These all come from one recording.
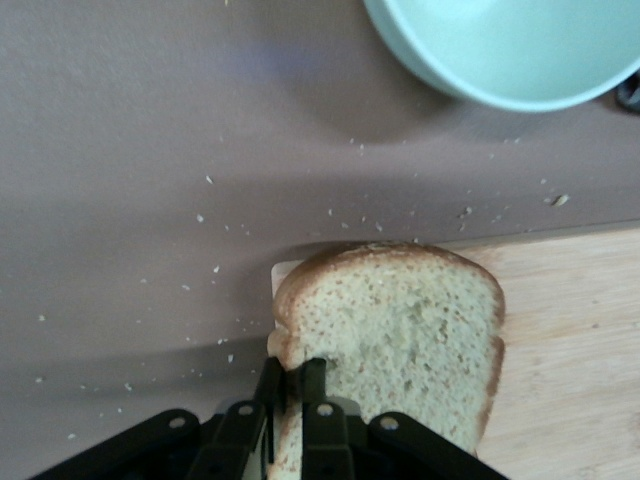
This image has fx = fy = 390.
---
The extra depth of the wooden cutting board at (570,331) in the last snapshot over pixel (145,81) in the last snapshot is 5.6cm.
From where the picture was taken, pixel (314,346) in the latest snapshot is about 15.3cm away.
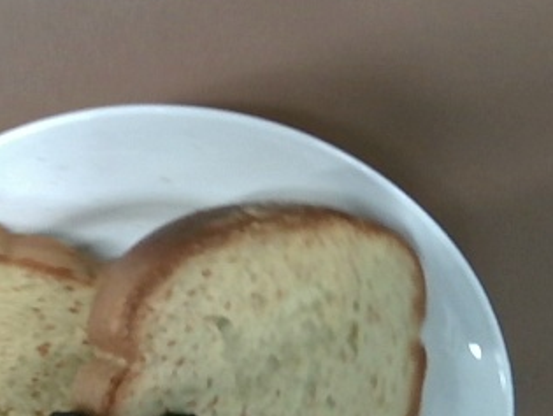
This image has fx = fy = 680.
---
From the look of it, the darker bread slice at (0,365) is 19.8cm from the camera.
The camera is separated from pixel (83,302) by 19.6cm.
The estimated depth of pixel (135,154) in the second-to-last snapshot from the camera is 15.4cm.
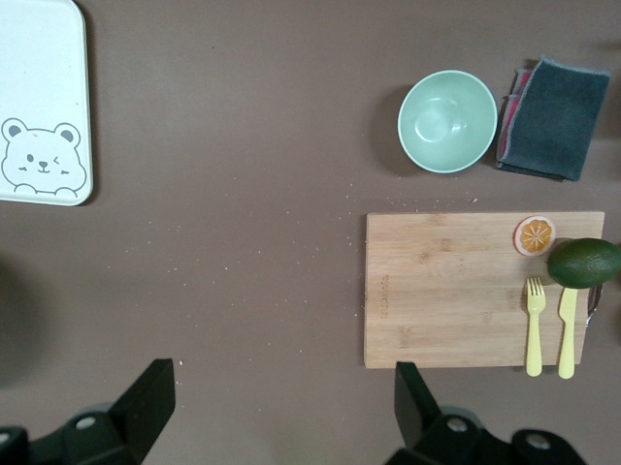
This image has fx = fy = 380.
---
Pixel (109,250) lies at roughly 54.3cm from the camera.
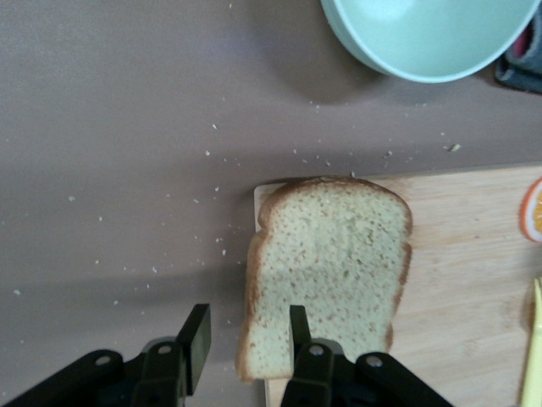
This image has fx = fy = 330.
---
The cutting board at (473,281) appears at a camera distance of 26.0cm.
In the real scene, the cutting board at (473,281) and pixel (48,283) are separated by 30.8cm, point to point.
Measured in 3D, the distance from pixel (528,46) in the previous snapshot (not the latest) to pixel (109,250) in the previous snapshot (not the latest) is 63.6cm.
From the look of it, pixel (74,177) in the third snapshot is 51.6cm from the camera.
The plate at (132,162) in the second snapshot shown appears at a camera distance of 19.4cm.
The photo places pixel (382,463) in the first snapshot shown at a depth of 10.4cm.
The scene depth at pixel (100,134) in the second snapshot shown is 18.7cm.
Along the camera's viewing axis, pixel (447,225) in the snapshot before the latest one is 51.6cm out.
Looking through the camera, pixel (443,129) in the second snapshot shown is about 22.7cm away.
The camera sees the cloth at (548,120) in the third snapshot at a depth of 48.4cm.
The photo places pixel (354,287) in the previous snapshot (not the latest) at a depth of 55.1cm.
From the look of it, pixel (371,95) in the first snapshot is 16.7cm from the camera.
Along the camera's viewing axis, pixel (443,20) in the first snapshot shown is 15.5cm out.
